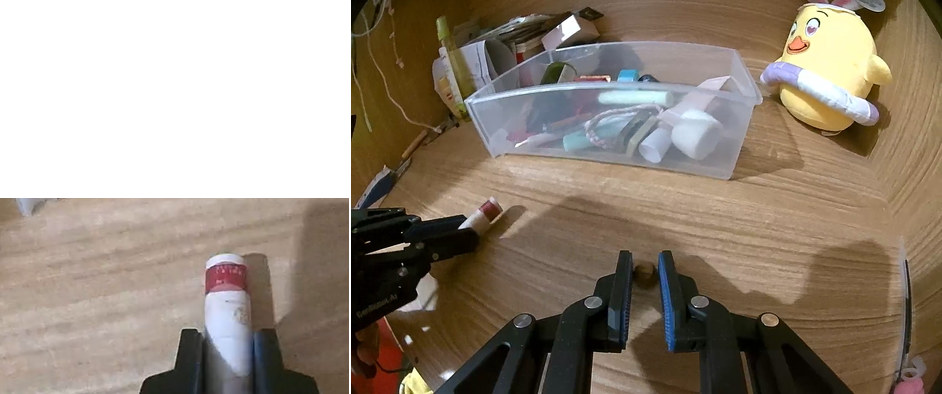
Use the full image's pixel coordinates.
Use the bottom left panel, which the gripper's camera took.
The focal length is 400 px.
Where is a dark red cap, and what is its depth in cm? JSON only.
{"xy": [227, 278], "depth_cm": 13.5}
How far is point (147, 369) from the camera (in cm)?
13.3
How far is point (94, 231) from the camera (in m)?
0.168
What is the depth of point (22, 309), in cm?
14.1
